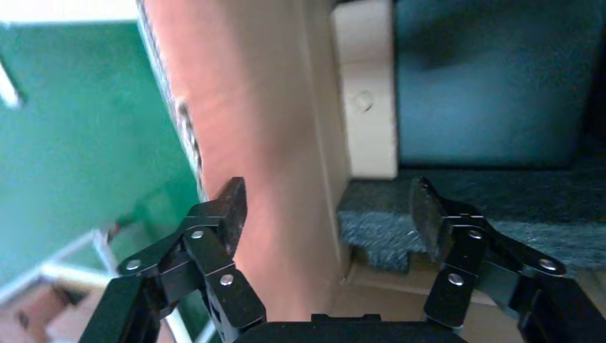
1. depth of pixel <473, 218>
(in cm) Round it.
12 centimeters
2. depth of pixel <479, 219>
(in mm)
122 millimeters
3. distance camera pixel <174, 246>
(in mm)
111 millimeters
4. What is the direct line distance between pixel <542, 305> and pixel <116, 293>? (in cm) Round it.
12 centimeters
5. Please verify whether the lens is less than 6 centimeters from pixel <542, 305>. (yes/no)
No
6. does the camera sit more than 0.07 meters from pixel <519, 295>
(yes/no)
Yes
